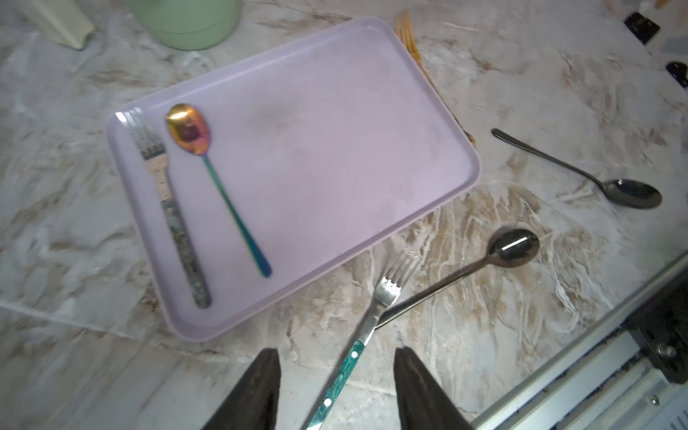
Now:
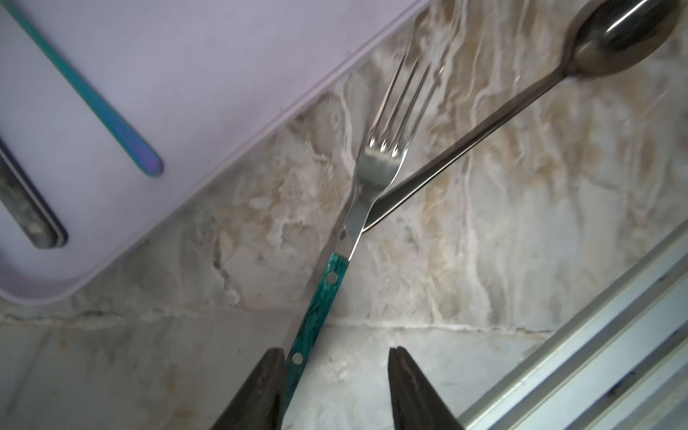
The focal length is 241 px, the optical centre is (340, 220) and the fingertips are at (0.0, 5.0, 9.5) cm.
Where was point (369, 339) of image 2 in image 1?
[369, 398]
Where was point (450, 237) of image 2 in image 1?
[422, 341]
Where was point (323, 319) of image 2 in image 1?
[346, 379]
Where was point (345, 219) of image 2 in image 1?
[366, 321]
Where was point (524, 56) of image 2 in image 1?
[467, 248]
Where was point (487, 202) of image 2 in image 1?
[444, 324]
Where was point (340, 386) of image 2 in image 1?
[348, 427]
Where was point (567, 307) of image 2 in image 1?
[487, 398]
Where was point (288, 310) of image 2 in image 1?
[324, 370]
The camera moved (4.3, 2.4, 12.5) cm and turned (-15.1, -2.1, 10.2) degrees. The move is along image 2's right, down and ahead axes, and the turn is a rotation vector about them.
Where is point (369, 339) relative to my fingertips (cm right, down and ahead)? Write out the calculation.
Same point in image 1: (369, 398)
Lens distortion: small, but non-square pixels can throw off triangulation
Depth by eye ≈ 14.3 cm
Right of the camera ≈ 1.7 cm
Down from the camera ≈ 6.6 cm
Offset = (right, down, depth) - fingertips = (1.7, 6.6, 14.3) - (0.0, 5.0, 9.5) = (1.7, 1.6, 4.8) cm
Between the fingers? no
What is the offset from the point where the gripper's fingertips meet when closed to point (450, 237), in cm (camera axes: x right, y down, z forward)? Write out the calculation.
Same point in image 1: (422, 341)
Lens distortion: small, but non-square pixels can throw off triangulation
Depth by eye ≈ 14.6 cm
Right of the camera = (x - centre x) * depth / focal length = (450 - 340) * 14.6 / 241 = 6.7 cm
Down from the camera = (y - centre y) * depth / focal length = (237 - 220) * 14.6 / 241 = 1.0 cm
Offset = (right, down, depth) - fingertips = (6.7, 1.0, 14.6) - (0.0, 5.0, 9.5) = (6.7, -4.0, 5.1) cm
Between the fingers? no
